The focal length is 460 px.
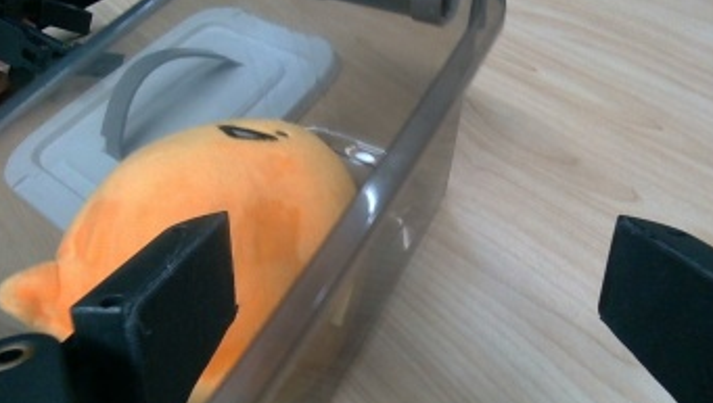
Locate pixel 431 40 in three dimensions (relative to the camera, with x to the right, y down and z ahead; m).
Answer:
(0.041, -0.087, 0.247)

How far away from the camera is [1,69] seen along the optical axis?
360mm

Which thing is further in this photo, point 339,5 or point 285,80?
point 285,80

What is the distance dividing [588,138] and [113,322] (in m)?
0.314

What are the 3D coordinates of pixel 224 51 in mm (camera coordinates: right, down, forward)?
(-113, -130, 400)

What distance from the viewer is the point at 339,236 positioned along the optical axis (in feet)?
0.436

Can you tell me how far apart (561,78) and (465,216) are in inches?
5.83

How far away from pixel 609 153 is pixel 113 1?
0.502 m

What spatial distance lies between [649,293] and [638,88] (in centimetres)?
30.4

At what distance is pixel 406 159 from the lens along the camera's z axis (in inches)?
5.86

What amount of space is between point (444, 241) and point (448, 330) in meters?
0.056

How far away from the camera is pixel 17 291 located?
158mm

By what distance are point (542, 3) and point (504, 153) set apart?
18.2 cm

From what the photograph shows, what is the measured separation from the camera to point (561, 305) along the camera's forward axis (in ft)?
0.785

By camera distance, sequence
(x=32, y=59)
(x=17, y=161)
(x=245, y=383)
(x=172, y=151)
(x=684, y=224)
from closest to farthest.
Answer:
(x=245, y=383), (x=172, y=151), (x=17, y=161), (x=684, y=224), (x=32, y=59)

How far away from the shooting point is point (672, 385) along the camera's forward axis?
0.249 ft

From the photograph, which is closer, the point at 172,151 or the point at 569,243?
the point at 172,151

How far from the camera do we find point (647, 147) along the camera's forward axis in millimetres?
293

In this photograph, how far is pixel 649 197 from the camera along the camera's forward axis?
27.2 cm

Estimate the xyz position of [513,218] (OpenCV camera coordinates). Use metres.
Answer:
(0.096, 0.010, 0.275)

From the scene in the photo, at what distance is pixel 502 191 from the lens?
0.288 metres

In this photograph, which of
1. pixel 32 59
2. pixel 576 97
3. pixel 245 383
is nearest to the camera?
pixel 245 383

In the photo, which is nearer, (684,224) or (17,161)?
(17,161)
